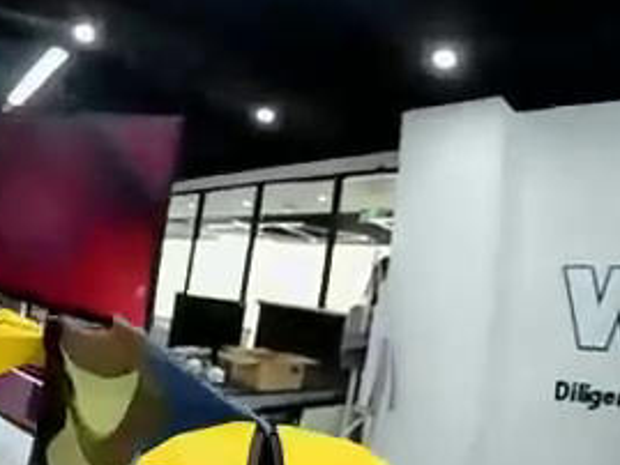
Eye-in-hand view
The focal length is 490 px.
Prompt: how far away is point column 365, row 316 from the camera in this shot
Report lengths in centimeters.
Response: 282.0 centimeters.

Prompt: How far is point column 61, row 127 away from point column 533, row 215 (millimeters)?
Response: 2600 millimeters.

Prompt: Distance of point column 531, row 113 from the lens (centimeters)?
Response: 279.0 centimeters.

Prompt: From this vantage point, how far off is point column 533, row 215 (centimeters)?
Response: 268.0 centimeters.

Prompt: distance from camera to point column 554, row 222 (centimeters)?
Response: 258.7 centimeters.

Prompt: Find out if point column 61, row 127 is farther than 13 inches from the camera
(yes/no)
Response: Yes.

